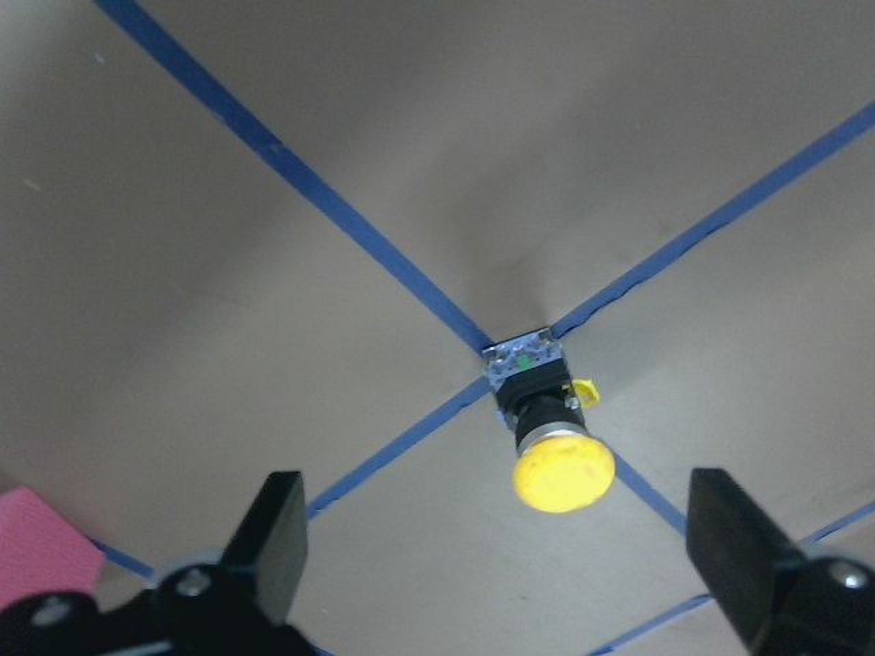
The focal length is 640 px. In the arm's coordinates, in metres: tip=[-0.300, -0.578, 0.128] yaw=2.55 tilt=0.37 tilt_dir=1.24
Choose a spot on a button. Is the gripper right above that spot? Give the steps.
Button: pixel (547, 440)
Where the gripper would land: (449, 256)
Offset right in the image ≈ 0.029 m
Offset up in the image ≈ -0.043 m
Image right, in the arm's axes = (cos(yaw), sin(yaw)) = (cos(2.55), sin(2.55)) = (-0.830, 0.558)
Image up, in the arm's axes = (-sin(yaw), cos(yaw)) = (-0.558, -0.830)
Move = offset right · image right + offset up · image up = 0.029 · (-0.830, 0.558) + (-0.043) · (-0.558, -0.830) = (0.000, 0.052) m
Target = tip + move = (-0.300, -0.578) + (0.000, 0.052) = (-0.300, -0.526) m
Distance to move = √(0.000² + 0.052²) = 0.052 m
Lined up (within 0.02 m)? 0.052 ≥ 0.02, so no
